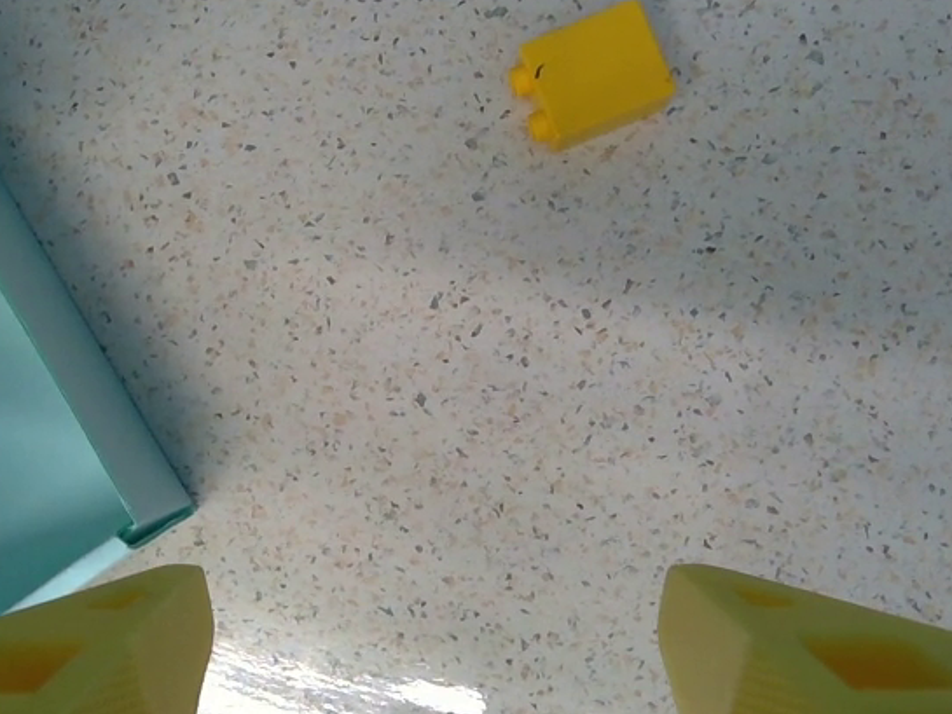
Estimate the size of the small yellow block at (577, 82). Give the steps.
Actual size ~ 4.0 cm
Edge pixels: (531, 101), (659, 49)
Size in the image = sqrt((659 - 531)**2 + (101 - 49)**2) = 138 px
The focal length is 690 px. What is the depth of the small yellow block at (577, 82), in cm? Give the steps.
Distance from the camera = focal length * actual size / size in the image = 690 * 4.0 / 138 = 20.0 cm
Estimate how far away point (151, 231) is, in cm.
23.0
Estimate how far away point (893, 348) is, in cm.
20.8
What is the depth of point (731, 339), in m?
0.21
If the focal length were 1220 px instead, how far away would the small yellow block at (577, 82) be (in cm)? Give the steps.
Distance from the camera = focal length * actual size / size in the image = 1220 * 4.0 / 138 = 35.4 cm
